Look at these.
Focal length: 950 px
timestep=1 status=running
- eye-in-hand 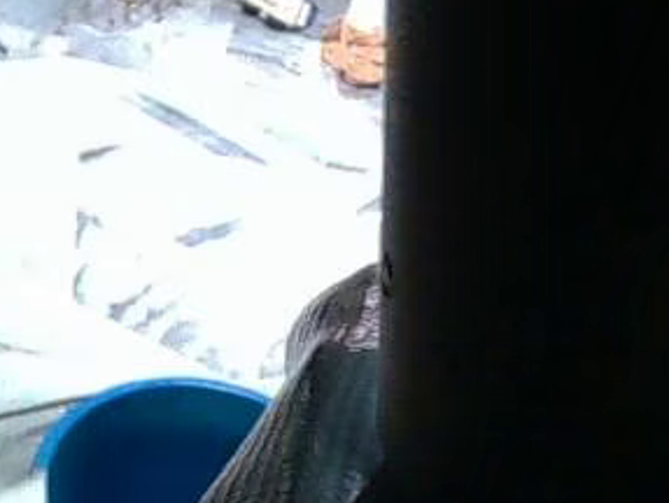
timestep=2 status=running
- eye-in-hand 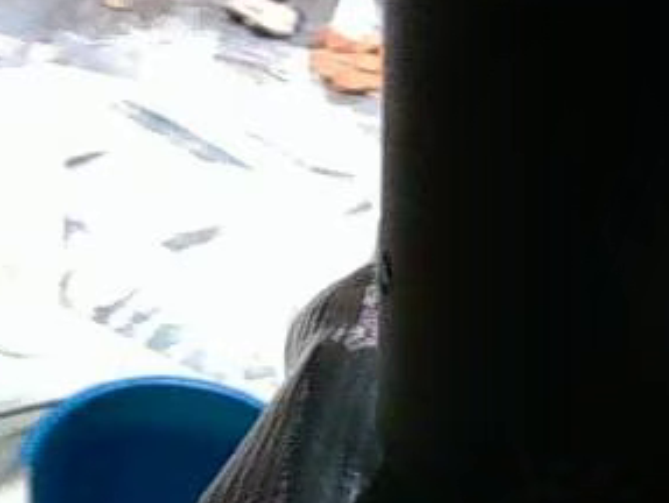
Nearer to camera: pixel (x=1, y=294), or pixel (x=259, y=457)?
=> pixel (x=259, y=457)
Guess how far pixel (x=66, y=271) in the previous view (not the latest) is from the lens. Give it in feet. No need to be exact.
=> about 5 feet
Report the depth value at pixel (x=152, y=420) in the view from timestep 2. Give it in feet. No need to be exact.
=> about 3 feet
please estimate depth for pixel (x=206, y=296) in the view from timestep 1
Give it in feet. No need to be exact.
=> about 5 feet
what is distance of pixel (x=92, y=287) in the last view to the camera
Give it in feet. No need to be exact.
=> about 5 feet
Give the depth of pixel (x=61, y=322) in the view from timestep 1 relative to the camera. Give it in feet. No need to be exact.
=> about 4 feet
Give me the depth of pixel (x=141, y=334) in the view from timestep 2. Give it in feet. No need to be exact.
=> about 4 feet
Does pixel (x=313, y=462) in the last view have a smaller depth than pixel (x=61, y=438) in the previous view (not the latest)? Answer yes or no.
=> yes
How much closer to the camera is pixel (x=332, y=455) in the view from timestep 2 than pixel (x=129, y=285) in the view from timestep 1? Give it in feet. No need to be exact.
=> 4 feet
